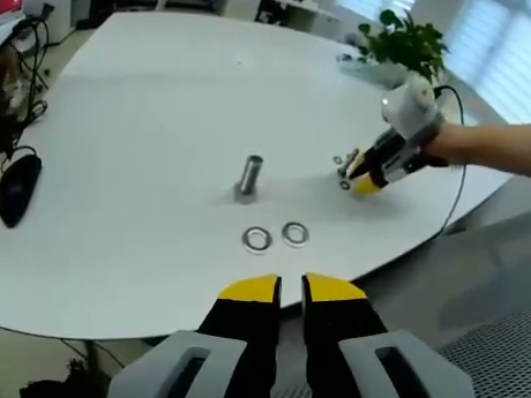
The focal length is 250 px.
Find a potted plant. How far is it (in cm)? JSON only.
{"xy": [404, 47], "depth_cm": 82.6}
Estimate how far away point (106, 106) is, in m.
0.349
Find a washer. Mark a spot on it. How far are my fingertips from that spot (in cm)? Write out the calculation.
Where the fingertips would meet: pixel (281, 261), depth ≈ 12.4 cm
Washer: pixel (253, 232), depth ≈ 29.1 cm
Ahead = object depth − fingertip depth = 29.1 − 12.4 = 16.7 cm
Right of the fingertips ≈ -3.8 cm
Down from the fingertips ≈ 3.0 cm
Total distance = √(ahead² + right² + down²) = √(16.7² + (-3.8)² + 3.0²) = 17.4 cm
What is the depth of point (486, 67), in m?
1.884
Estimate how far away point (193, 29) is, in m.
0.758
